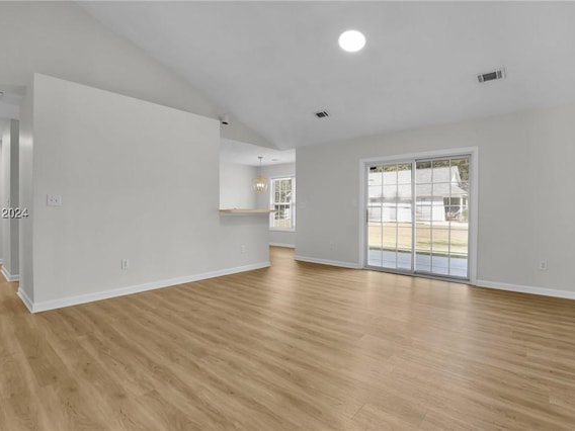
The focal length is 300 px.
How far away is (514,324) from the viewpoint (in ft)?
10.0

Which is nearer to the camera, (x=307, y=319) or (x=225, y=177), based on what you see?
(x=307, y=319)

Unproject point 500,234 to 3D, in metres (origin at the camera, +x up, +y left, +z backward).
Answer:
(-0.27, -3.01, -4.45)

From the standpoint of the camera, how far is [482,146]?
457 centimetres

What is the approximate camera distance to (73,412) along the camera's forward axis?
5.16 feet

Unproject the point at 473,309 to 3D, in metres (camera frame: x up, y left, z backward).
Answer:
(-1.05, -2.08, -3.50)

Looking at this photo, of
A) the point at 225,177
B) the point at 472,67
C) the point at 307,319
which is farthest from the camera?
the point at 225,177

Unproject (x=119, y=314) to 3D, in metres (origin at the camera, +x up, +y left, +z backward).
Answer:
(-1.03, 1.76, -3.08)

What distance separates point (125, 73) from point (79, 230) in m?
2.29

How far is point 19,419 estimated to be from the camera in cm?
151

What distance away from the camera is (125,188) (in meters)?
3.80

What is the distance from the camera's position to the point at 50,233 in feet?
10.5

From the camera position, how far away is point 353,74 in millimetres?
4135

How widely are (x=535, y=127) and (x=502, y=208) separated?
1131mm

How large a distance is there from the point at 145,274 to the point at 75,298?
0.84m

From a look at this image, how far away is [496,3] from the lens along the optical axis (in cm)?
294

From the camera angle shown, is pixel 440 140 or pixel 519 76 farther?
pixel 440 140

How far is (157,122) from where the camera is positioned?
4.11 metres

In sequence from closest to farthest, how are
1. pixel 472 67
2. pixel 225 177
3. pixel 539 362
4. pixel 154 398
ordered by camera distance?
1. pixel 154 398
2. pixel 539 362
3. pixel 472 67
4. pixel 225 177

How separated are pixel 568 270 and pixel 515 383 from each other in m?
2.96

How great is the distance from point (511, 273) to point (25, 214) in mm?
6359

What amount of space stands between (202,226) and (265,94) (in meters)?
2.36

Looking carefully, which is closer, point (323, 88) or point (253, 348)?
point (253, 348)
